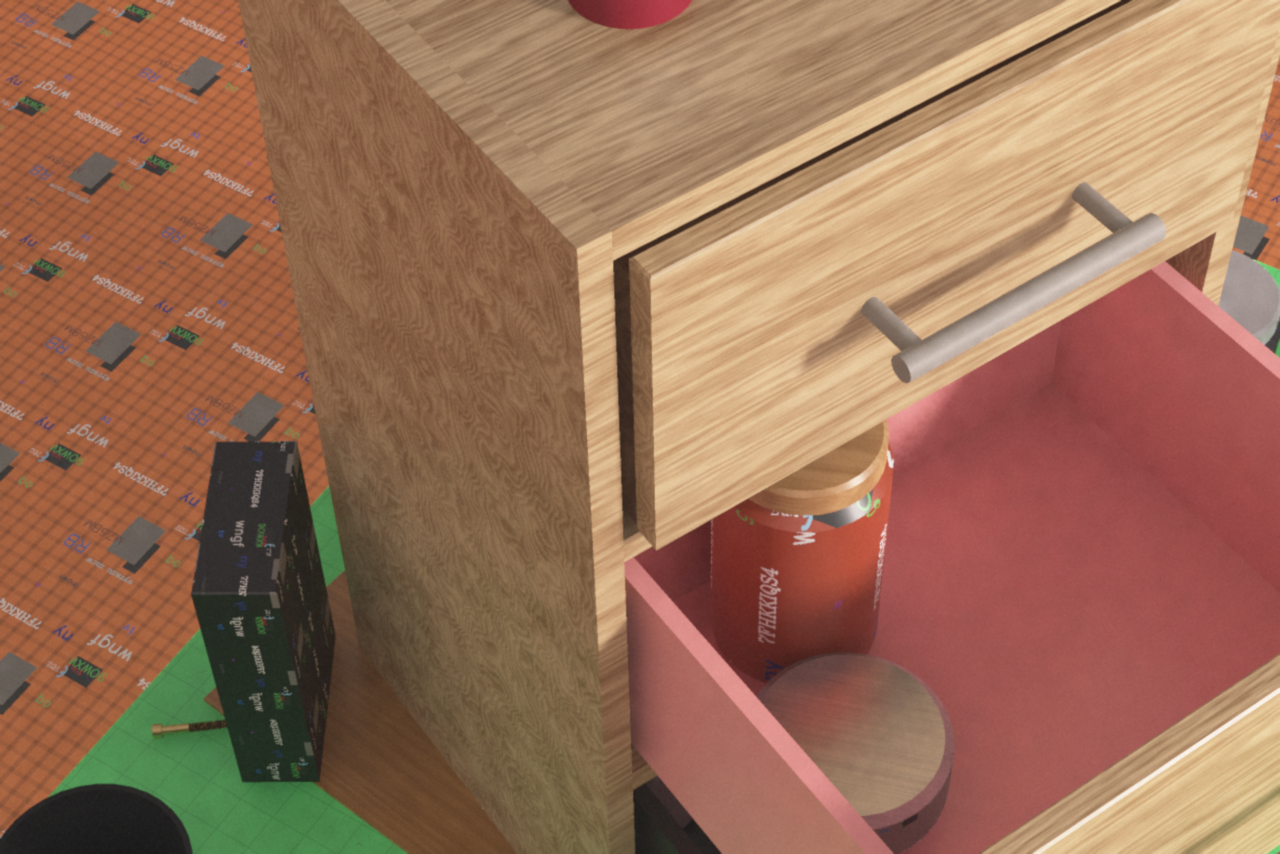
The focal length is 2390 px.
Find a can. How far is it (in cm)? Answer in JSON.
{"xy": [870, 738], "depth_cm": 96.3}
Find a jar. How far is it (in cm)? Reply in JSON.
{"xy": [804, 560], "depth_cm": 94.5}
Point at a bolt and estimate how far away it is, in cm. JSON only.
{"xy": [185, 728], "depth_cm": 121.9}
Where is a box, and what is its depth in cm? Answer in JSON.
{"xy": [265, 610], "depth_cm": 108.7}
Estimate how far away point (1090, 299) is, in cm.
94.3
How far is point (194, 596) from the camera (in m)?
1.079
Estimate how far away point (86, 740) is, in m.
2.086
